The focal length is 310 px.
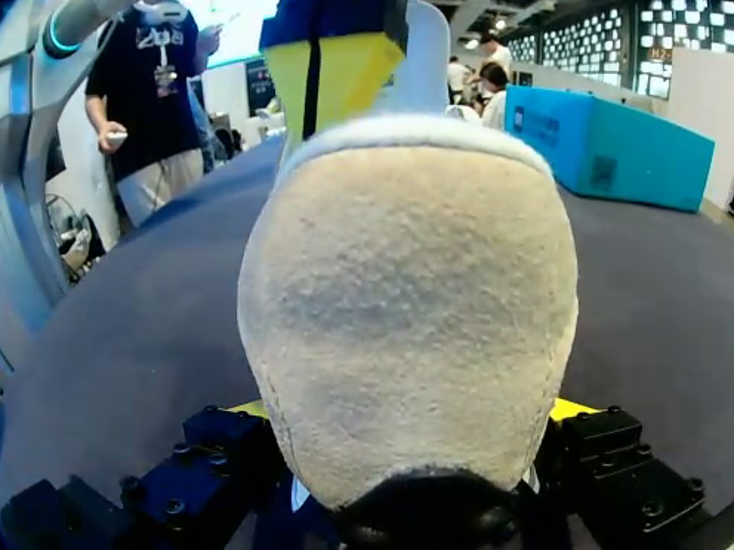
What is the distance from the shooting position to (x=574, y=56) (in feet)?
12.89

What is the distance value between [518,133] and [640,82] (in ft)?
19.83

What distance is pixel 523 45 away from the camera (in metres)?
4.65

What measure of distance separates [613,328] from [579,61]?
22.293 ft

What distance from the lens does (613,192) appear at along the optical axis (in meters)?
0.32

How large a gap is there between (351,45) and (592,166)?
38.8cm

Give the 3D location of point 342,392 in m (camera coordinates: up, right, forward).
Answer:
(-0.021, -0.005, 0.054)

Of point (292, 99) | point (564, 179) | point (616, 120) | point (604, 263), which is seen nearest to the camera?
point (292, 99)

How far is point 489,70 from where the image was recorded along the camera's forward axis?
66.02 inches

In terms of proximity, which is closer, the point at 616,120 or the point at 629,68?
the point at 616,120

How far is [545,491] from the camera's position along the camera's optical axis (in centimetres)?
6.2

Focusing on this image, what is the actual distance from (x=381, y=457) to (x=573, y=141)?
1.447 ft

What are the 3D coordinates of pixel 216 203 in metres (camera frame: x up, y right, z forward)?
(0.101, -0.217, 0.402)

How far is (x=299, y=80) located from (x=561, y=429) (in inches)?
4.98

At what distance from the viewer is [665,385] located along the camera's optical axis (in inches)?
4.18

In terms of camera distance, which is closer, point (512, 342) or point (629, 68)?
point (512, 342)

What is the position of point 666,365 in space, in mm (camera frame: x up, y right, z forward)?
(-56, 177, 115)

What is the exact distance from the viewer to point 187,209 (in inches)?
15.80

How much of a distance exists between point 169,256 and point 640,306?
0.43 metres

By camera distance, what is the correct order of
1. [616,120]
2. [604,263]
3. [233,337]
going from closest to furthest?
[233,337] < [604,263] < [616,120]

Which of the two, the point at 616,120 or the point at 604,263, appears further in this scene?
the point at 616,120

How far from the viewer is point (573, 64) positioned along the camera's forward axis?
4032 millimetres

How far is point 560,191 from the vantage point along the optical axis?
13.89 inches
